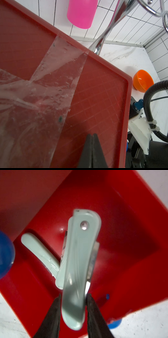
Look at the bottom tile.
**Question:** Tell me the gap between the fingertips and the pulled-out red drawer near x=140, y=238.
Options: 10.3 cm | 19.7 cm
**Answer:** 10.3 cm

